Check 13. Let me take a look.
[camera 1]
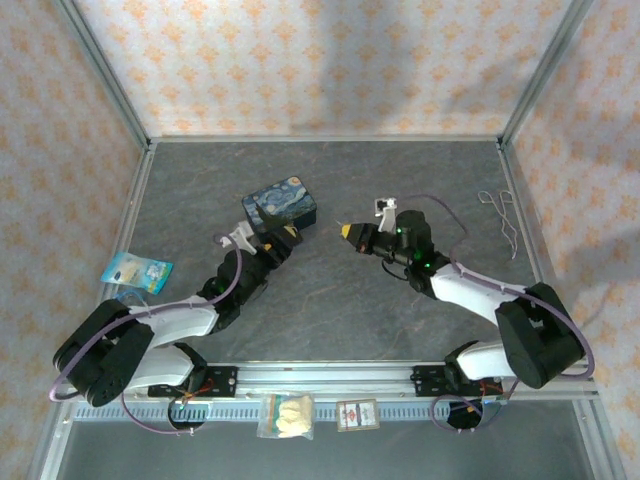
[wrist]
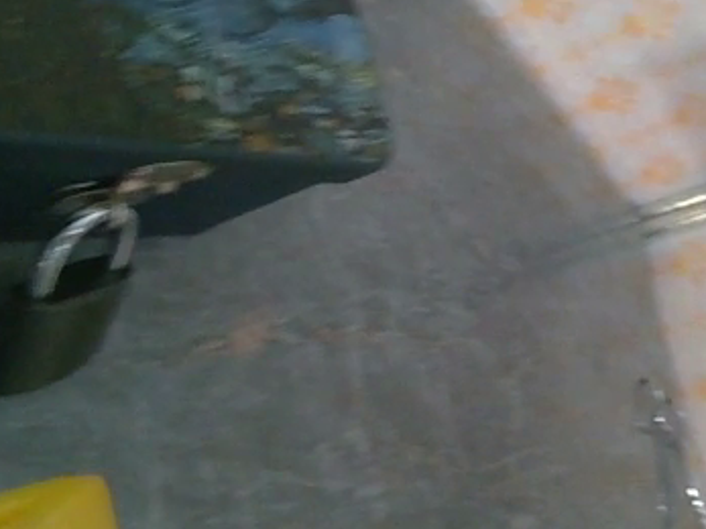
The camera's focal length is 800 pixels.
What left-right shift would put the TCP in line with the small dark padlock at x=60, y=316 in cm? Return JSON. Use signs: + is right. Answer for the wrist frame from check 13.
{"right_cm": -8.8}
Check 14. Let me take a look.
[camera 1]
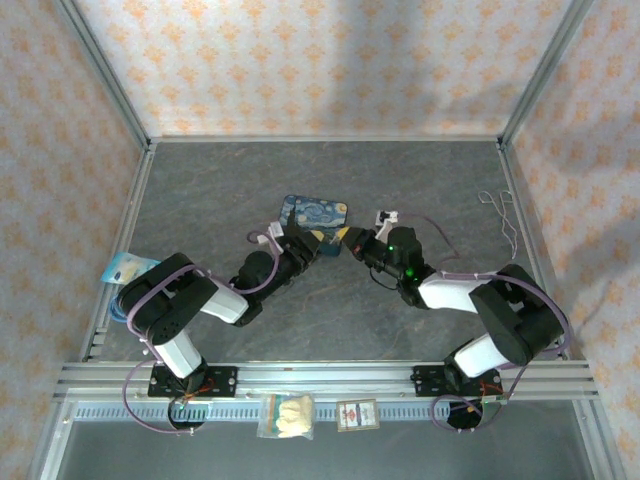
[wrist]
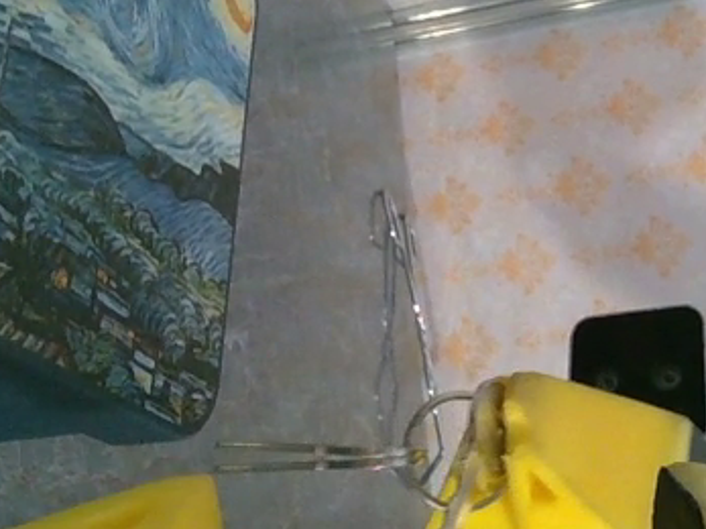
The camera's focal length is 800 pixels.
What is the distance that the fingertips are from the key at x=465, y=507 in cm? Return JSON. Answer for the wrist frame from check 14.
{"estimate_cm": 5.0}
